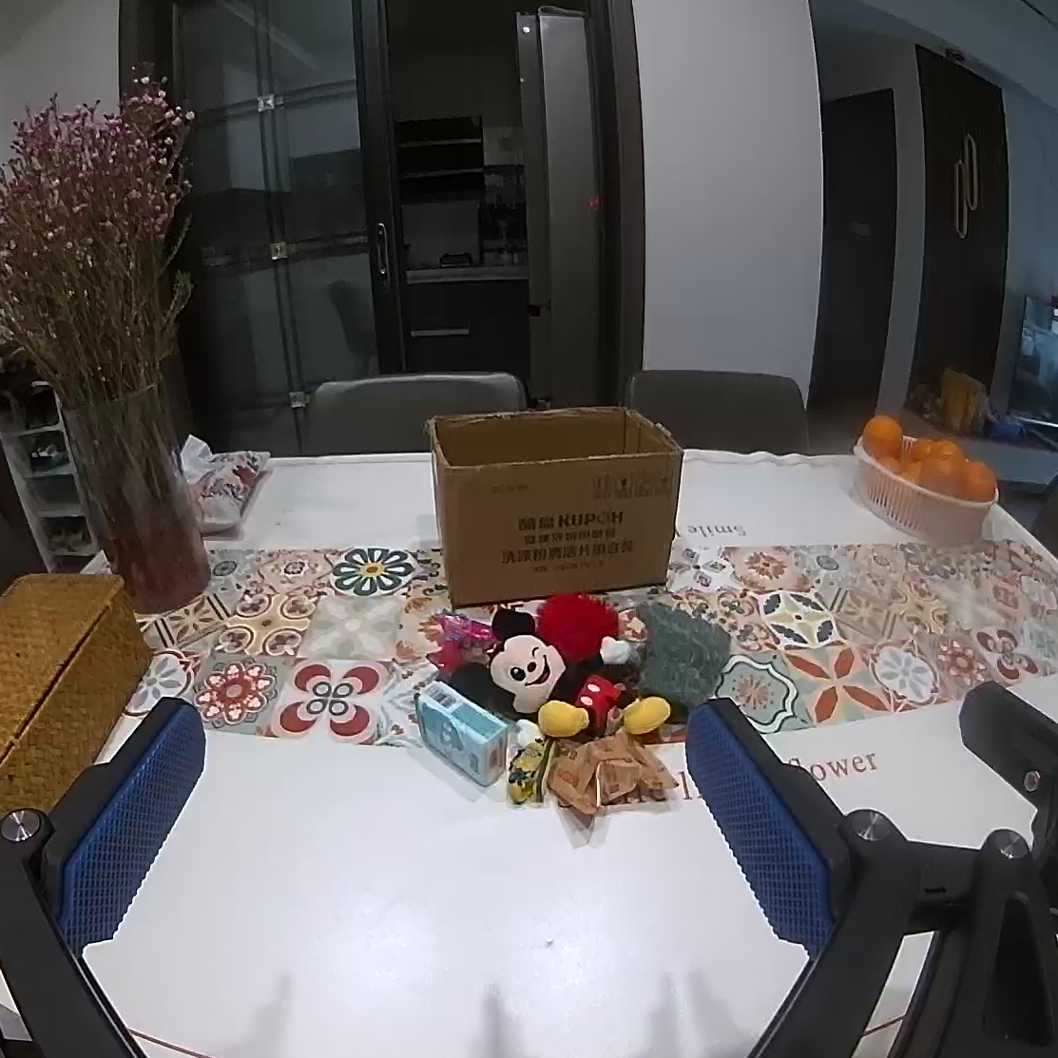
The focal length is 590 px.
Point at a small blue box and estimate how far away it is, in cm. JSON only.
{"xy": [462, 733], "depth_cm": 39.0}
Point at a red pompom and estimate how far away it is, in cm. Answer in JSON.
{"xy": [578, 625], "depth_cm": 47.7}
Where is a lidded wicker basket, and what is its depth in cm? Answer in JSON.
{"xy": [25, 700], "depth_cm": 35.4}
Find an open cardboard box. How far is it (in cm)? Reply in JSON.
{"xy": [554, 509], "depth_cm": 53.9}
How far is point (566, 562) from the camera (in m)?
0.573
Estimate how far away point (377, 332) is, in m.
1.759
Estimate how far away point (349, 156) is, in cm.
148.7
